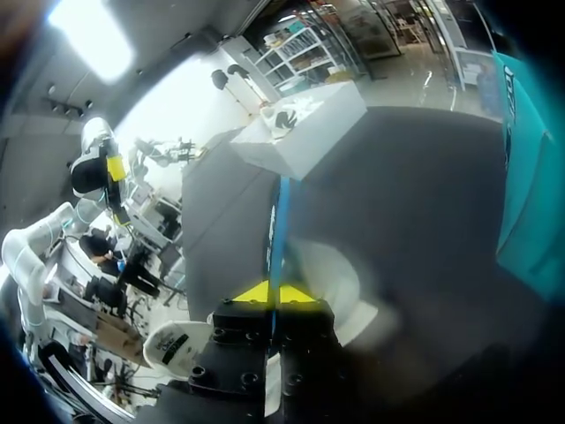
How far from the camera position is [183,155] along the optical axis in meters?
1.574

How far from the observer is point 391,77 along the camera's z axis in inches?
83.04

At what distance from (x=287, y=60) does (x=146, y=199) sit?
14.373 ft

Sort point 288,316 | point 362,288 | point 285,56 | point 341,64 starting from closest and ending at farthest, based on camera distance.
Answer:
point 288,316 < point 362,288 < point 341,64 < point 285,56

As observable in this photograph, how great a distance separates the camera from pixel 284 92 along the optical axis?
10.370 feet

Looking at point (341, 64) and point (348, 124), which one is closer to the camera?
point (348, 124)

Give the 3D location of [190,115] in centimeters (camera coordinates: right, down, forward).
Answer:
(-199.1, -228.0, 354.0)

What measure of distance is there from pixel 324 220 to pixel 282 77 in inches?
208.40

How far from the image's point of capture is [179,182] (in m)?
4.021

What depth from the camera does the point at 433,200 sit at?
0.180 m

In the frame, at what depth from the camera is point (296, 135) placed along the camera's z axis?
0.344m

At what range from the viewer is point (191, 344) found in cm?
11.7

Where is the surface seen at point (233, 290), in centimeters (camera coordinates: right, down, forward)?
(-7.7, 13.7, 31.0)

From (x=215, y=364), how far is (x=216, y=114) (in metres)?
4.722

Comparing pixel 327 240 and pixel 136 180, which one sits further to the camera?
pixel 136 180

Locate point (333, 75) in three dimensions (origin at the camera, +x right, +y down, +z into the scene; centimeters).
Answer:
(91.5, -223.4, 229.6)

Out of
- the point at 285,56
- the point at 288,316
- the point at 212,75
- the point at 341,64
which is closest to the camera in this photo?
the point at 288,316

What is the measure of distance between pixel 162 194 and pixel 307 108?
14.546 ft

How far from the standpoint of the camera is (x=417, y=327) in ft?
0.386

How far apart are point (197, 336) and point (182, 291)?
2060 millimetres

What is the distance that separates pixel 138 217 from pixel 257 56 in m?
4.741

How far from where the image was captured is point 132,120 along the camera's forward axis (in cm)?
286.8

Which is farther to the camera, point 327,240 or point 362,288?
point 327,240
